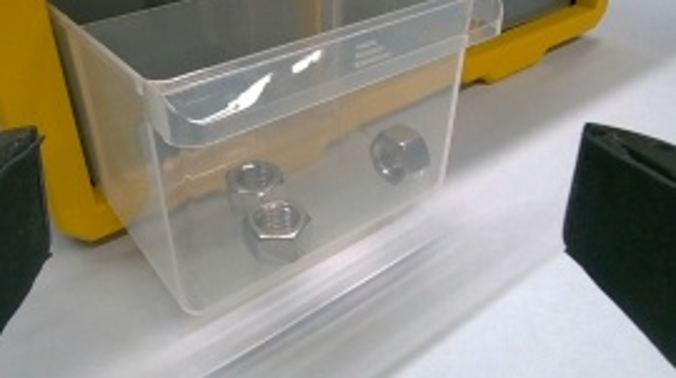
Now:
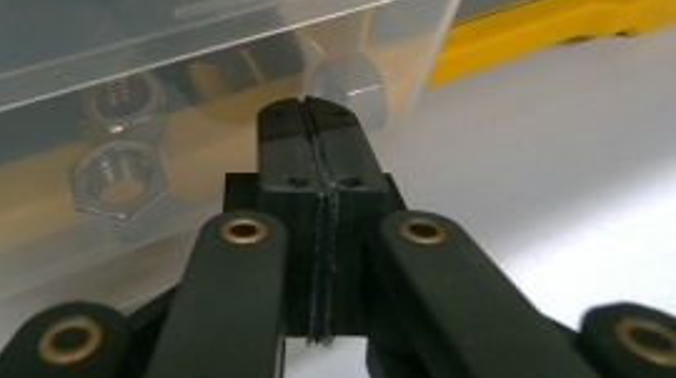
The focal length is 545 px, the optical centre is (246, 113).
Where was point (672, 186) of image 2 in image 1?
[527, 146]
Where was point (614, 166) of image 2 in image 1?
[491, 143]
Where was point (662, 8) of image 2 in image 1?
[498, 62]
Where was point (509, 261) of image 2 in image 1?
[437, 193]
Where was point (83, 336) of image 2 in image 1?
on the gripper
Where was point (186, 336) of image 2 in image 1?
on the gripper
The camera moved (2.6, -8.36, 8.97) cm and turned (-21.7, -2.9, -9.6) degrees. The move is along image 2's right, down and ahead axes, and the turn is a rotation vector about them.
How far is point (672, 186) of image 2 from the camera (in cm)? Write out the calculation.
In image 1: (527, 146)
Lens distortion: small
Without the rotation = (527, 146) rotated by (21.7, 2.9, 9.6) degrees = (581, -14)
Disparity in y = -14 - 186 = -200 px
Pixels from centre = -14 - 113 = -127 px
Depth = (focal length * move down - pixels from centre * move ahead) / disparity = (545 * (-8.36) - (-127) * 8.97) / (-200) = (-4556.2 - (-1139.19)) / (-200) = -3417.01 / (-200) = 17.1 cm
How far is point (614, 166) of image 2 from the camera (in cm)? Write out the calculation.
In image 1: (491, 143)
Lens distortion: small
Without the rotation = (491, 143) rotated by (21.7, 2.9, 9.6) degrees = (544, -24)
Disparity in y = -24 - 166 = -190 px
Pixels from centre = -24 - 113 = -137 px
Depth = (focal length * move down - pixels from centre * move ahead) / disparity = (545 * (-8.36) - (-137) * 8.97) / (-190) = (-4556.2 - (-1228.89)) / (-190) = -3327.31 / (-190) = 17.5 cm
